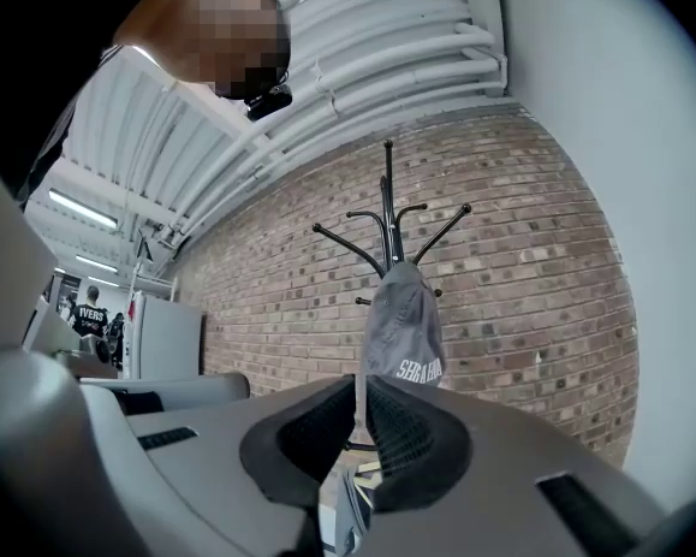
Q: Which of pixel <194, 324> and the cap at <404, 325> is at the greater distance from the camera?
Options: the cap at <404, 325> | pixel <194, 324>
A: pixel <194, 324>
Q: How do pixel <511, 378> and pixel <402, 345> compare, which is closer to the camera?
Options: pixel <511, 378> | pixel <402, 345>
A: pixel <402, 345>
Q: How far are pixel <497, 231> and pixel <331, 278> from each other?
Options: 156.8 cm | 73.8 cm
A: 73.8 cm
Q: What is the depth value of pixel <214, 153>?
Options: 81.9 cm | 137.1 cm
A: 137.1 cm
Q: Camera-wise, pixel <497, 231> or pixel <373, 178>, which is closer?
Options: pixel <373, 178> | pixel <497, 231>
A: pixel <497, 231>
Q: Distance of the cap at <404, 325> relative to pixel <194, 324>?
Options: 86.7 cm | 174.5 cm
A: 174.5 cm
Q: does pixel <331, 278> exceed 200 cm in distance from the camera
Options: No | Yes
A: No
Q: Please estimate how far pixel <214, 153> lies from pixel <402, 345>.
Options: 52.6 cm | 467.6 cm | 108.9 cm | 225.6 cm
A: 225.6 cm
